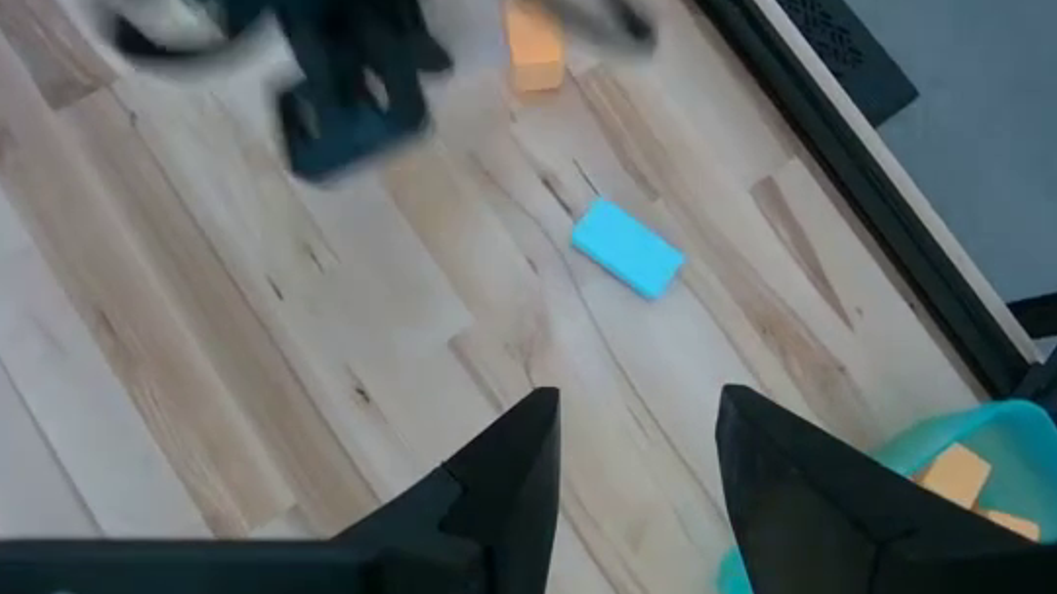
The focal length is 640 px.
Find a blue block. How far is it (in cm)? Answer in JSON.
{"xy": [614, 237], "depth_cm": 36.1}
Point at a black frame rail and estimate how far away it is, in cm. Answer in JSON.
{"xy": [995, 360], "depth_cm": 37.2}
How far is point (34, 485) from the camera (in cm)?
32.6
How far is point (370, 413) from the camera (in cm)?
34.7
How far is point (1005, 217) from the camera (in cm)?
132.3
